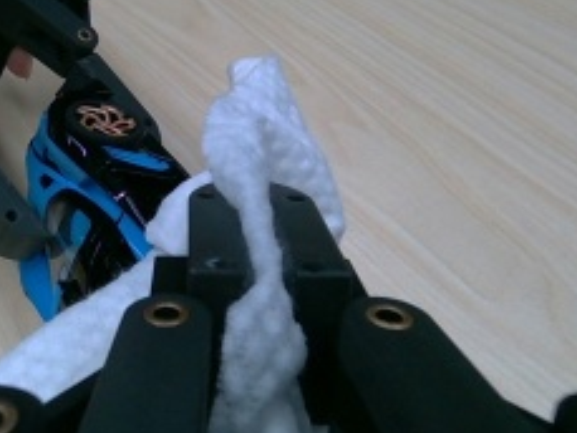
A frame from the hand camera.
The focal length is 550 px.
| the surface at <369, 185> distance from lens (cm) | 22.4 |
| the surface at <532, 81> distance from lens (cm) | 27.7 |
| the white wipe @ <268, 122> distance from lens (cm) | 10.9 |
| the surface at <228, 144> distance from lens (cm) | 10.3 |
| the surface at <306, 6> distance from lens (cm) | 30.7 |
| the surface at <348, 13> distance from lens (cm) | 30.5 |
